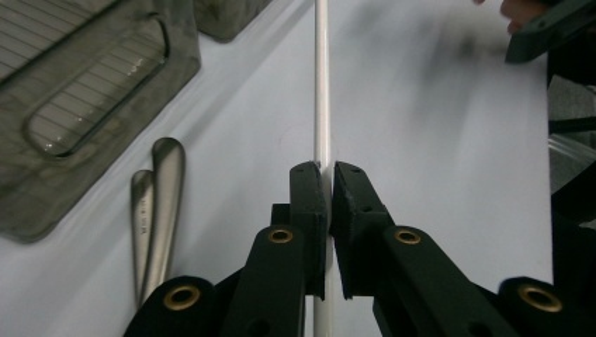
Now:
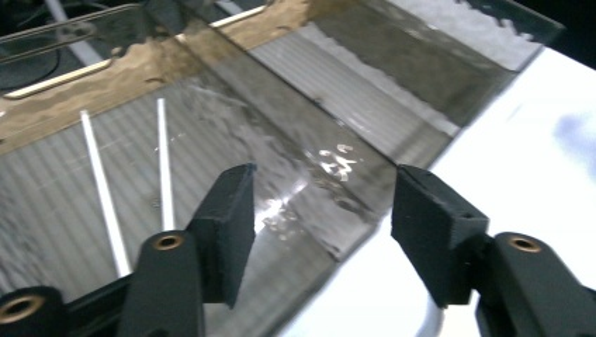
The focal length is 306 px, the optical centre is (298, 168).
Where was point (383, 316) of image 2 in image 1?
out of view
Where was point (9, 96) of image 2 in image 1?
out of view
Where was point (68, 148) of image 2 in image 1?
out of view
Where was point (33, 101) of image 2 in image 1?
out of view
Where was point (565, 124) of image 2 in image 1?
[368, 10]
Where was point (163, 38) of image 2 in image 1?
out of view
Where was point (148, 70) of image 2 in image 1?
out of view
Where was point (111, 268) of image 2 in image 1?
out of view
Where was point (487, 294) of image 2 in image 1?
on the gripper
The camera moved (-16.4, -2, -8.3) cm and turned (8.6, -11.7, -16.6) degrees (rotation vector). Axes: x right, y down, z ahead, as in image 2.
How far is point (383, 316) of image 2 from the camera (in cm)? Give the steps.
In image 1: out of view, so can't triangulate
Depth by eye ≈ 21.0 cm
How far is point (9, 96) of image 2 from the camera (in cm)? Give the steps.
In image 1: out of view, so can't triangulate
Depth by eye ≈ 23.2 cm
